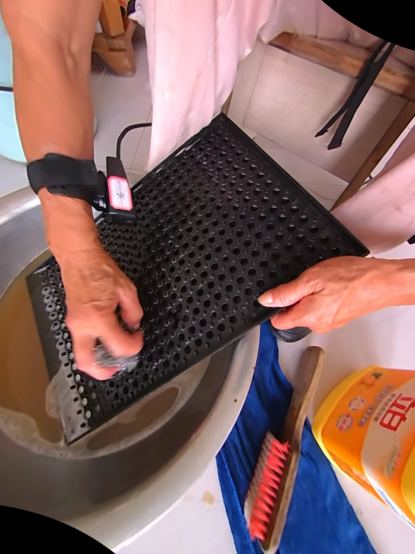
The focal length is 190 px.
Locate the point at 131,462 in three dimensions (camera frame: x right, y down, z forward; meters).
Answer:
(-0.084, 0.203, 0.208)

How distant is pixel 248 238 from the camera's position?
8.98 inches

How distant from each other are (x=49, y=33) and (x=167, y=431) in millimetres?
400

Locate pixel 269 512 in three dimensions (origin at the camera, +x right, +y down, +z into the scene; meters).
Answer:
(0.070, 0.265, 0.214)

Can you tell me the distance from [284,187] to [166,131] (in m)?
0.156

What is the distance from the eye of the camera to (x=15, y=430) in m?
0.236

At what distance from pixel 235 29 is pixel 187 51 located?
0.052 meters

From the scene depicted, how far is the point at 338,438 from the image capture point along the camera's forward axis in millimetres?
220

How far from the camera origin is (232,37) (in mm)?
174

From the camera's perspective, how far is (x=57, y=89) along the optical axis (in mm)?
168

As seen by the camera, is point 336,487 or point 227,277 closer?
point 227,277

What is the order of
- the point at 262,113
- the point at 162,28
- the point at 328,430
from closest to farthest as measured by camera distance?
the point at 162,28 → the point at 328,430 → the point at 262,113

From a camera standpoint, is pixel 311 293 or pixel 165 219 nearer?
pixel 311 293

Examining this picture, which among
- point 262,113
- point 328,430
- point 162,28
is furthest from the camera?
point 262,113

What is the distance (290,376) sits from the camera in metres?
0.318

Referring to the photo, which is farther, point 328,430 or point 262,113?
point 262,113

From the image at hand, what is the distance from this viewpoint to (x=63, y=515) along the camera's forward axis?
0.171 meters

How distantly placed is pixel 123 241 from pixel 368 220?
1.003 ft

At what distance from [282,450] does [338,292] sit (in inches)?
8.49

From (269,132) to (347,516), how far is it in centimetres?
65.4

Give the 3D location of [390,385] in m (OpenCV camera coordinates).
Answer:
(0.218, 0.129, 0.226)

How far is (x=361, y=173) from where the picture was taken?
306mm

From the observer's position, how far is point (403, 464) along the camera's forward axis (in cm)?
15.5
